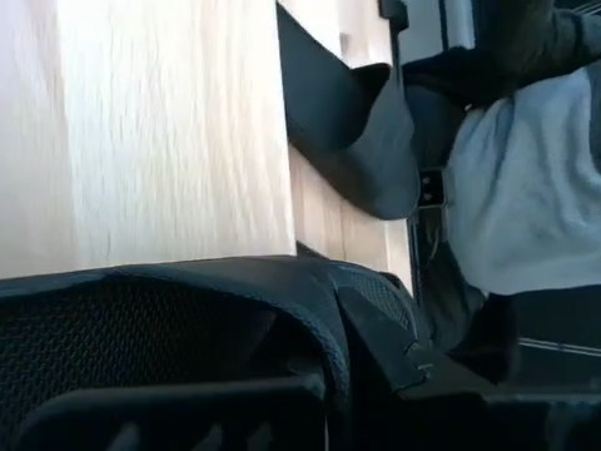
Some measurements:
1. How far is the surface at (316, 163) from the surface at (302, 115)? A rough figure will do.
49 mm
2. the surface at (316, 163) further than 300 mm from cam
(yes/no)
Yes
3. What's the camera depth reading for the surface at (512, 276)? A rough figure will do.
About 806 mm from the camera.
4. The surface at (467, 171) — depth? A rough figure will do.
Its depth is about 834 mm.
